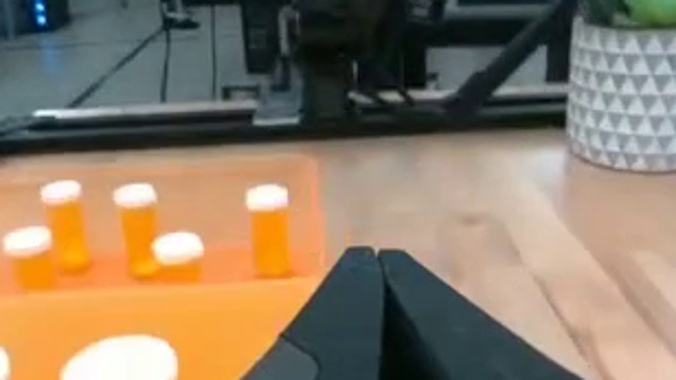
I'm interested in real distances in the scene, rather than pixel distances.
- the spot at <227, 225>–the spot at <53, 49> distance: 513 cm.
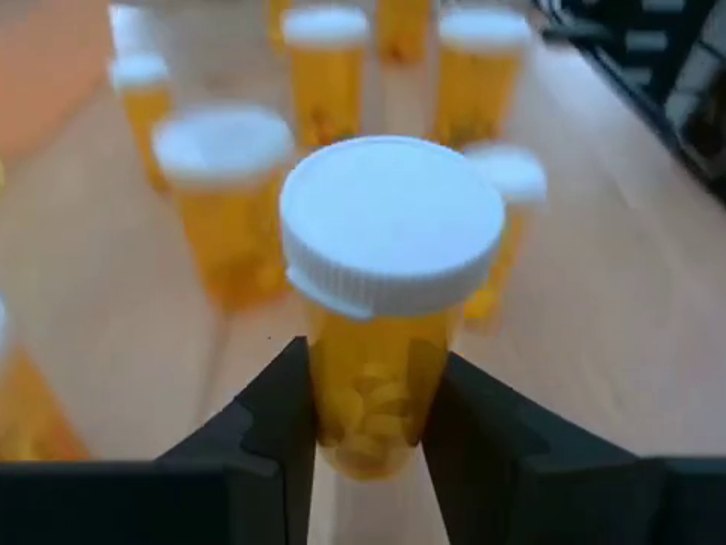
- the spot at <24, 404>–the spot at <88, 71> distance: 32 cm.
